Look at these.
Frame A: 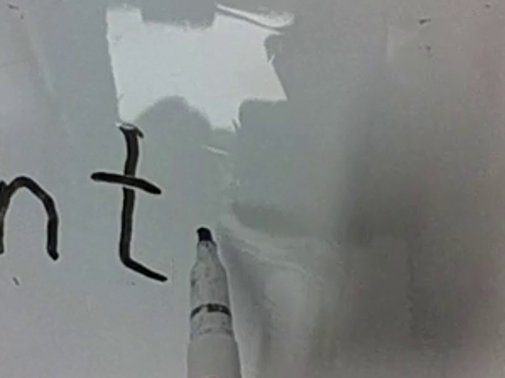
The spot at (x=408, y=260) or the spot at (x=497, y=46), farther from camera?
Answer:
the spot at (x=408, y=260)
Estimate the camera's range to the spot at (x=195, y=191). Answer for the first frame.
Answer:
15.9 cm
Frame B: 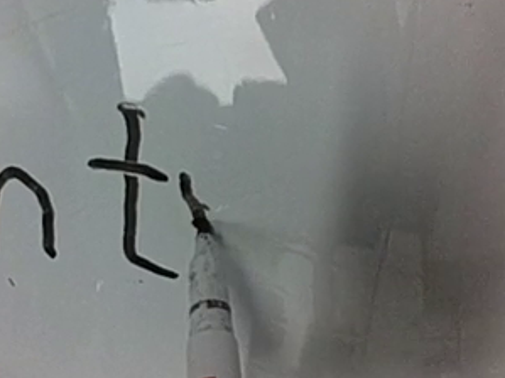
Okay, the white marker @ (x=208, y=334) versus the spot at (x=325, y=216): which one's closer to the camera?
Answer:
the white marker @ (x=208, y=334)
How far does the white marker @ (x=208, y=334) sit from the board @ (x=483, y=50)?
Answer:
8.5 cm
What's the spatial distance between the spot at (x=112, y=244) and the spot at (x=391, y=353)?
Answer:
8.1 cm
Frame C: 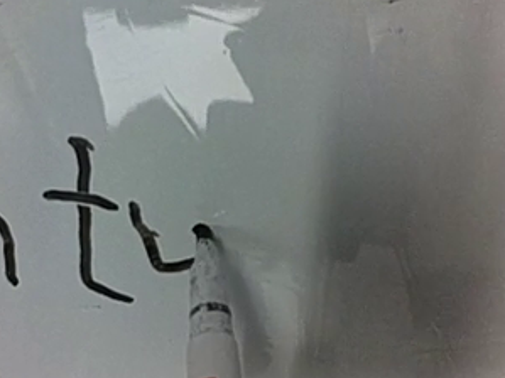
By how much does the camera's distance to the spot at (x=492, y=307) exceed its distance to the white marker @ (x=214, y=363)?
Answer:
4.3 cm
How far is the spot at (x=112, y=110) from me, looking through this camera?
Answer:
13.8 cm
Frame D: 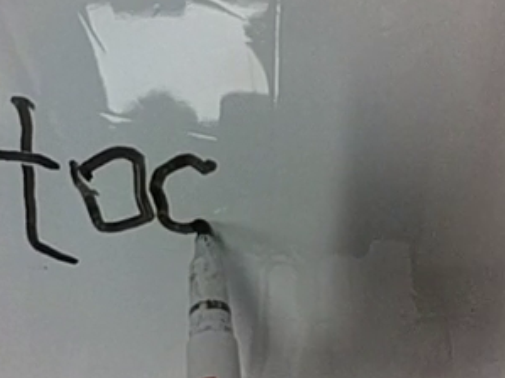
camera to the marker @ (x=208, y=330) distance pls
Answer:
11.3 cm
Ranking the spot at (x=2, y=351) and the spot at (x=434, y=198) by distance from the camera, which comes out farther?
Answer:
the spot at (x=2, y=351)
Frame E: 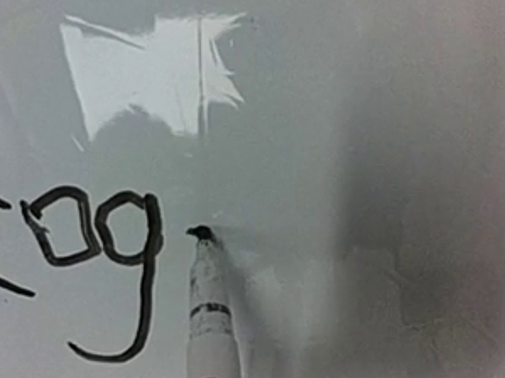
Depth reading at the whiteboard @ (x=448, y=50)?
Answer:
12.5 cm
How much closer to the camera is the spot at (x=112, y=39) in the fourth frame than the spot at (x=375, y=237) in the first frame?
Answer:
2.9 cm
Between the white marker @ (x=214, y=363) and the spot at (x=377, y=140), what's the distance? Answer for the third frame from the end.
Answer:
6.5 cm
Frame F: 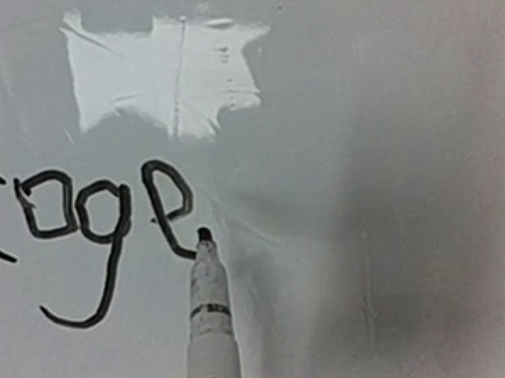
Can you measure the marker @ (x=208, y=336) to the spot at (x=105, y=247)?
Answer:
7.8 cm
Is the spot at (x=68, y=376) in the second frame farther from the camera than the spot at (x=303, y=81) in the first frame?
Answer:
yes
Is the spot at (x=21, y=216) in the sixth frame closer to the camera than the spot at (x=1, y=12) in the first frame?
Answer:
no
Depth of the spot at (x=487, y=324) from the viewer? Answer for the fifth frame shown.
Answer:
14.7 cm
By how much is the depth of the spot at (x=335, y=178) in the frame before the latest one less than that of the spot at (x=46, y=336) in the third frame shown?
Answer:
2.6 cm
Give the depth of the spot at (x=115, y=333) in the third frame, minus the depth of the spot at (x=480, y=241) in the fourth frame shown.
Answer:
2.3 cm
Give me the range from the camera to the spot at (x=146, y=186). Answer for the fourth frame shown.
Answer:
14.2 cm
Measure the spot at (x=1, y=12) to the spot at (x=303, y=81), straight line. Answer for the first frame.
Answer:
8.7 cm
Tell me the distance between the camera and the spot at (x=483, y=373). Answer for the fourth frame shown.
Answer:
15.0 cm
